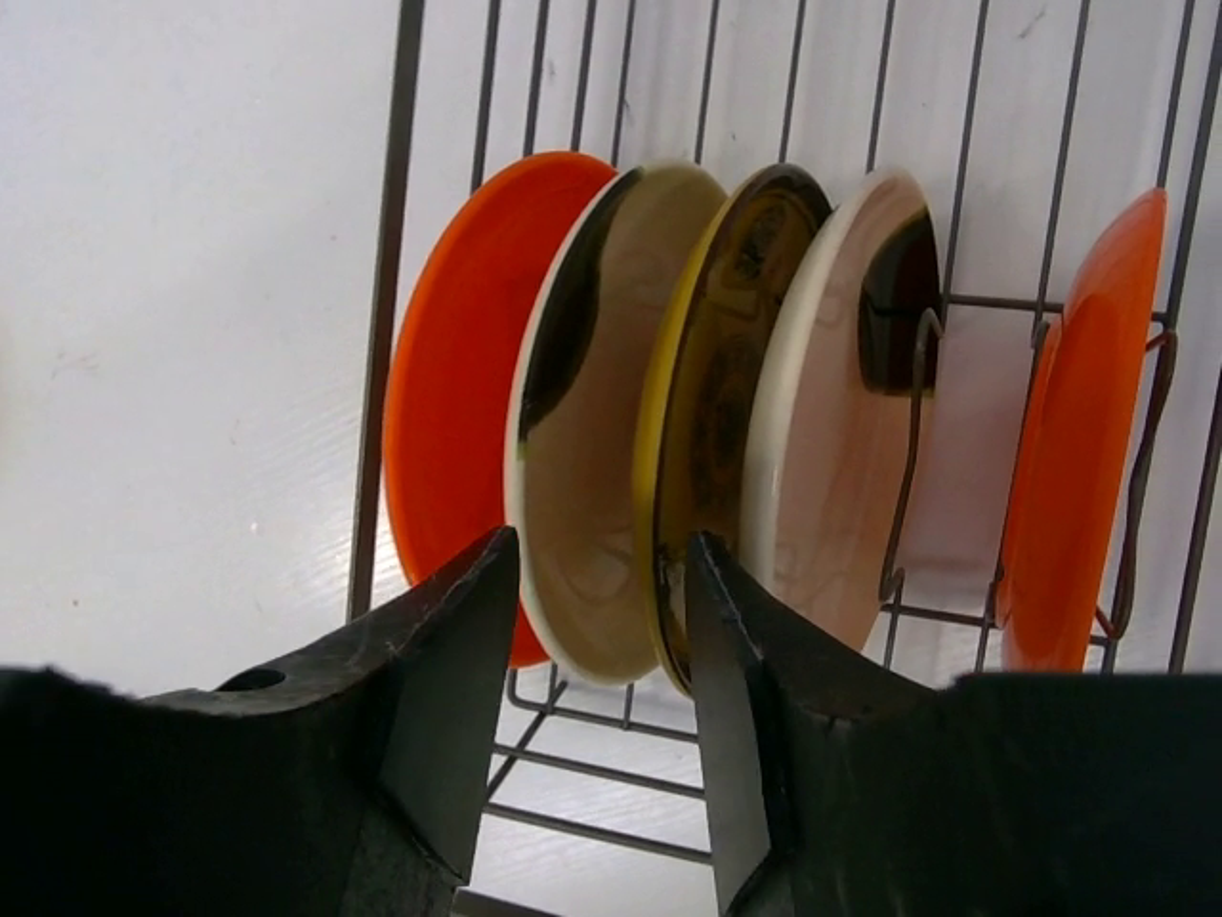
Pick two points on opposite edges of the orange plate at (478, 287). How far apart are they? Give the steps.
True size ≈ 10.8 cm
Edges: (405, 573), (538, 156)
Size in the image = sqrt((538 - 405)^2 + (573 - 156)^2) = 438 px
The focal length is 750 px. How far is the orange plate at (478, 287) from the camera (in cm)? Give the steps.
Distance from the camera = focal length * true size / size in the image = 750 * 10.8 / 438 = 18.5 cm
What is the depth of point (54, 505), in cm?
35.6
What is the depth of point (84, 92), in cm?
34.3
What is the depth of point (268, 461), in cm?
33.2
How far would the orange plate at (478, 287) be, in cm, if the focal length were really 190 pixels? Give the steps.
Distance from the camera = focal length * true size / size in the image = 190 * 10.8 / 438 = 4.7 cm
